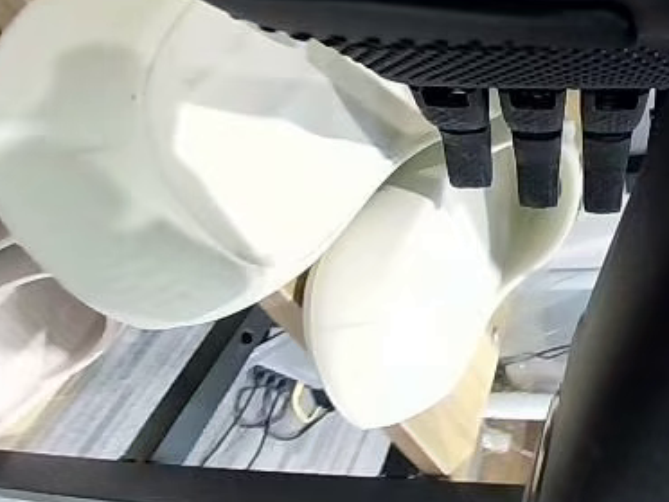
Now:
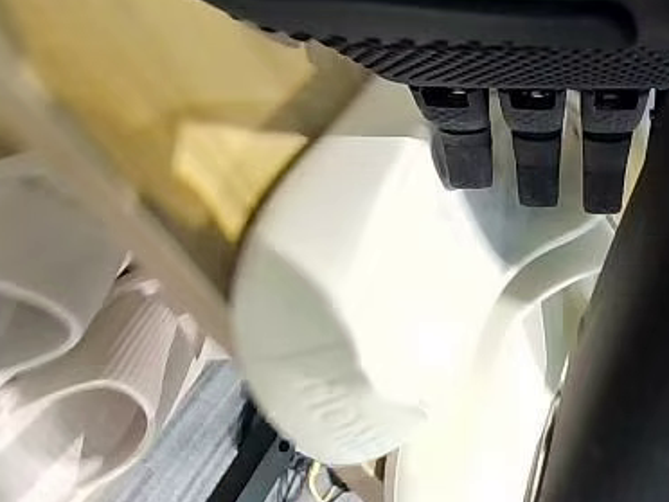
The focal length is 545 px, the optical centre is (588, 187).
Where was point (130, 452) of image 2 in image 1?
[93, 346]
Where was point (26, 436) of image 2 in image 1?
out of view
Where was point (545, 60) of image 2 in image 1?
on the gripper
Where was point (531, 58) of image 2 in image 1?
on the gripper
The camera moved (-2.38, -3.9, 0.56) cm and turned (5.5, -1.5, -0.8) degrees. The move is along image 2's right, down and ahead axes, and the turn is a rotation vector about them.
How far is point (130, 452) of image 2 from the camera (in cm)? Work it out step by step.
Match in image 1: (93, 346)
Lens distortion: small
With the camera's turn undone = (93, 346) rotated by (-5.5, 1.5, 0.8) degrees = (101, 393)
Shift in y = 393 - 452 = -59 px
Pixels from centre = 393 - 187 = 206 px
Depth = (focal length · move down - pixels from centre · move ahead) / shift = (545 · (-3.9) - 206 · 0.56) / (-59) = (-2125.5 - 115.36) / (-59) = -2240.86 / (-59) = 38.0 cm
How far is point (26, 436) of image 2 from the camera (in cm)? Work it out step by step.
Match in image 1: out of view, so can't triangulate
Depth ≈ 34.1 cm
